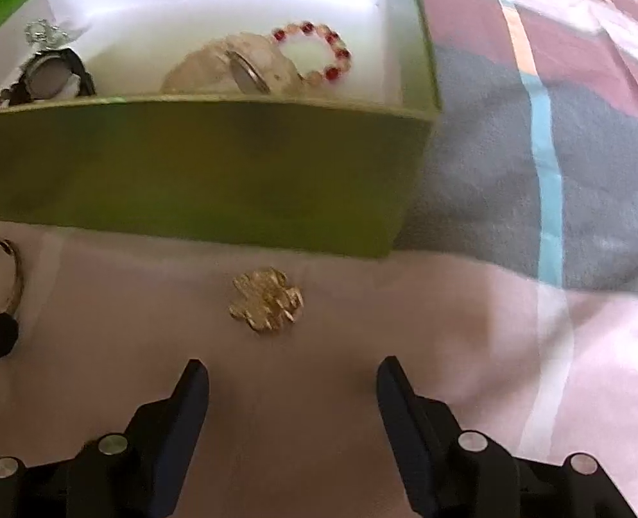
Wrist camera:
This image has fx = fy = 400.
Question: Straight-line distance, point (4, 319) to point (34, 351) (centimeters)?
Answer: Roughly 1.8 centimeters in a straight line.

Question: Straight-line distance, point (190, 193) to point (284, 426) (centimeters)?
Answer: Roughly 8.1 centimeters in a straight line.

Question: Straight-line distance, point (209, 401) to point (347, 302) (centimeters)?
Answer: Roughly 5.9 centimeters in a straight line.

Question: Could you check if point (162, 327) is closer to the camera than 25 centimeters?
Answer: yes

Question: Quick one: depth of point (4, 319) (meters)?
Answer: Somewhere near 0.118 meters.

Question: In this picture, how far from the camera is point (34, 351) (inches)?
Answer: About 4.9 inches.

